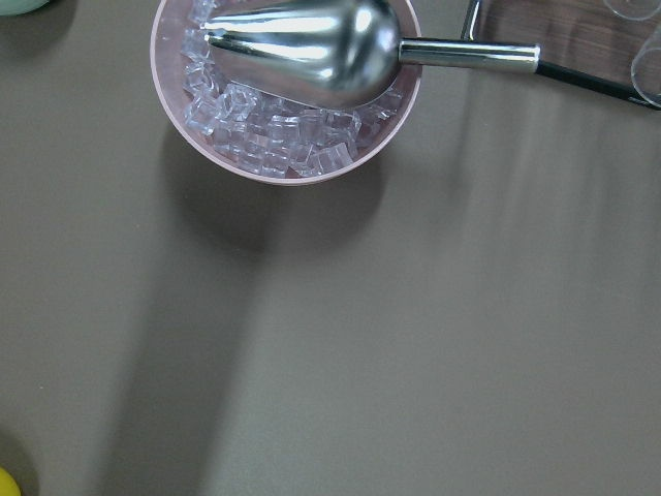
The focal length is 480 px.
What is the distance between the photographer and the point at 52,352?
0.411 m

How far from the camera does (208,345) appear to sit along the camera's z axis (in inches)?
16.54

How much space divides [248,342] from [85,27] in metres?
0.330

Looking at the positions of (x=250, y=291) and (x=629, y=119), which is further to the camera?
(x=629, y=119)

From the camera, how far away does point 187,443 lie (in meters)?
0.410

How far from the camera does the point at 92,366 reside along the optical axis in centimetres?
41.2

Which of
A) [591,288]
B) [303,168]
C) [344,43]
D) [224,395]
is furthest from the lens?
[591,288]

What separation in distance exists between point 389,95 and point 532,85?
180 mm

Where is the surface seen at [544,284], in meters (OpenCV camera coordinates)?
(0.198, 0.035, 0.444)

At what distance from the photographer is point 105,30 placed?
446mm

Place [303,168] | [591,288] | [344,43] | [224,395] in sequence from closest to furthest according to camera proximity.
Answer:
[344,43] < [303,168] < [224,395] < [591,288]

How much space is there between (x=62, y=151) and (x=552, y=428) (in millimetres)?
508

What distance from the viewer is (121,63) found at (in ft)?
1.455

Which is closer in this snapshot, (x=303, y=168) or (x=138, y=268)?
(x=303, y=168)

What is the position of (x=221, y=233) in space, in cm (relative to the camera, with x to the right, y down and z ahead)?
(-10.0, -1.2, 43.2)

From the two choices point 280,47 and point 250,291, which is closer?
point 280,47

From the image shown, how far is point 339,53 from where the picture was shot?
0.349 metres

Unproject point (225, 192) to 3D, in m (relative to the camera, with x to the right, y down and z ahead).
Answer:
(-0.097, -0.049, 0.436)

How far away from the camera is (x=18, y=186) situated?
1.395ft

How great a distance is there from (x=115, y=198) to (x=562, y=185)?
0.416m

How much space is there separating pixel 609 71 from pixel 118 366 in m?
0.538

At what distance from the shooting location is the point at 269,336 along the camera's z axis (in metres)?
0.424

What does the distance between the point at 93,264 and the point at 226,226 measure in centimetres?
12.1
